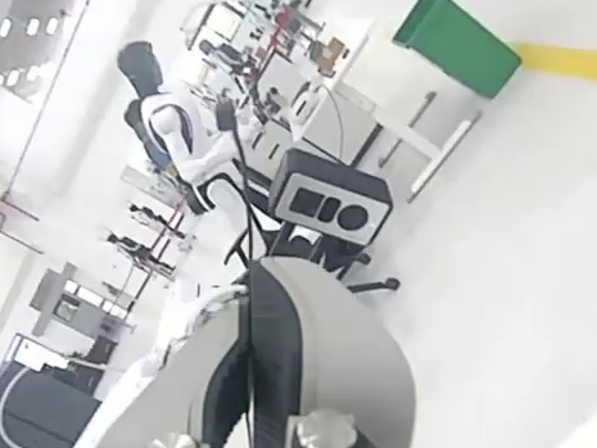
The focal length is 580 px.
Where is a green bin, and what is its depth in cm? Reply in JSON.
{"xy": [439, 31], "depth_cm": 225.9}
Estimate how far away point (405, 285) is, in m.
2.298
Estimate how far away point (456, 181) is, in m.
2.338
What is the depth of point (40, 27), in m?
7.696
